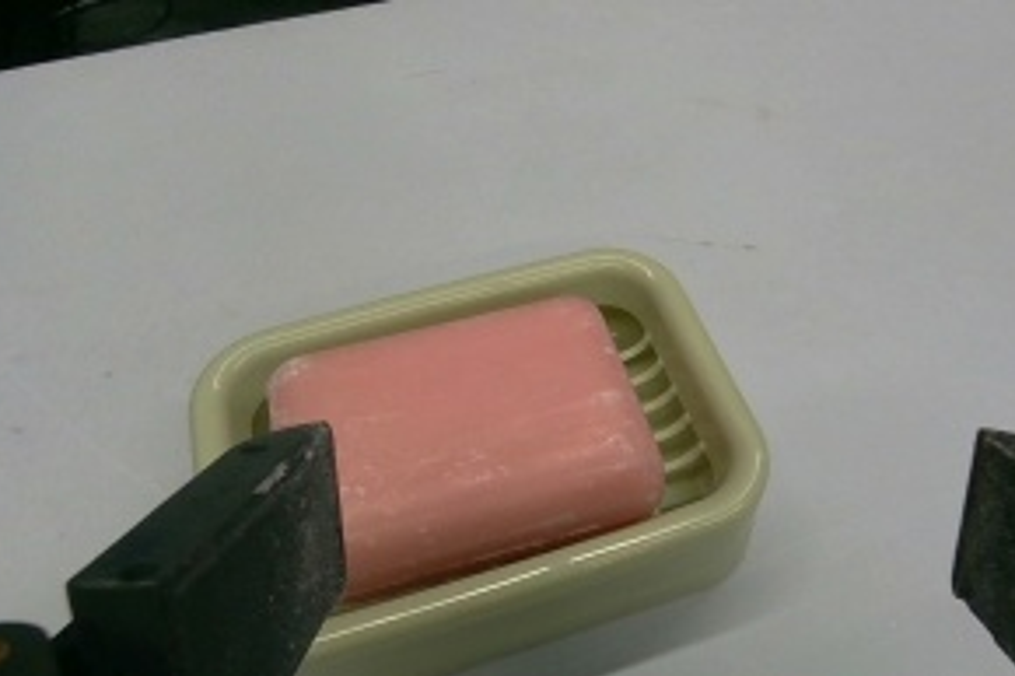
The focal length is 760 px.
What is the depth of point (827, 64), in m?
0.297
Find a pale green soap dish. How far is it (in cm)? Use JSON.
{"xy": [400, 639], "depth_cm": 14.9}
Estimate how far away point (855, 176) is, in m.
0.263
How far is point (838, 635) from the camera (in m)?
0.178
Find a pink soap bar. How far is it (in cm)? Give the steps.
Location: (498, 460)
Endpoints: (433, 326), (500, 562)
Size in pixels = sqrt((500 - 433)**2 + (562 - 326)**2) = 245 px
Real size ~ 5.3 cm
Depth = focal length * real size / size in pixels = 760 * 5.3 / 245 = 16.4 cm
